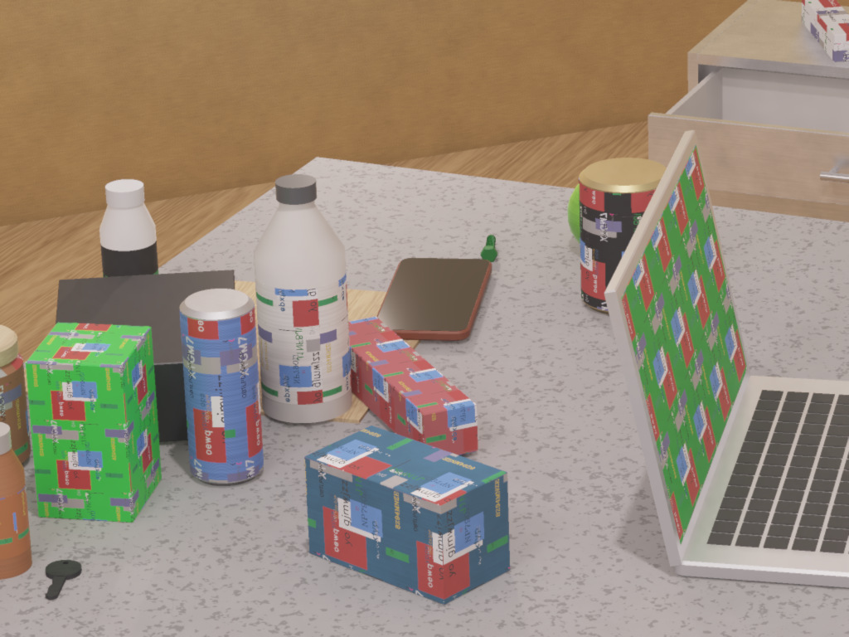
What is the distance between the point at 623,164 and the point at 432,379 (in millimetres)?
311

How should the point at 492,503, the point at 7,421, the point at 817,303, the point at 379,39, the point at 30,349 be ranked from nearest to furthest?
the point at 492,503
the point at 7,421
the point at 817,303
the point at 30,349
the point at 379,39

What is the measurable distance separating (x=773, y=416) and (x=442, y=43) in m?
3.397

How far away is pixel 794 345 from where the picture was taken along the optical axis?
104.29 inches

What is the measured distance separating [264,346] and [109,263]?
8.79 inches

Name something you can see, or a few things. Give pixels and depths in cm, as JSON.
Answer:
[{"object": "can", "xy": [221, 386], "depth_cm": 241.1}]

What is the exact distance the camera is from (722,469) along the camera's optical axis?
241.2 cm

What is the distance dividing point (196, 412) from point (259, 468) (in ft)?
0.214

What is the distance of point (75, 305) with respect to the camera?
2601mm

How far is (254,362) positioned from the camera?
2.422 m

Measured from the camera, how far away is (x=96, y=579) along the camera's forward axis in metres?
2.313

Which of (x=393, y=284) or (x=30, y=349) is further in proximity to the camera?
(x=30, y=349)

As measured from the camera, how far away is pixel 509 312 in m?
2.733

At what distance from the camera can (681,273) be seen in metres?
2.396

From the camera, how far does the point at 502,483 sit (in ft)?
7.459

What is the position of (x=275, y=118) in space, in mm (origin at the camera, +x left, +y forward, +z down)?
(251, 5771, -338)

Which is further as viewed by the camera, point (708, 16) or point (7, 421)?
point (708, 16)

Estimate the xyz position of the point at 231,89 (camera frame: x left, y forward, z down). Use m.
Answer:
(0.322, 5.723, -0.383)
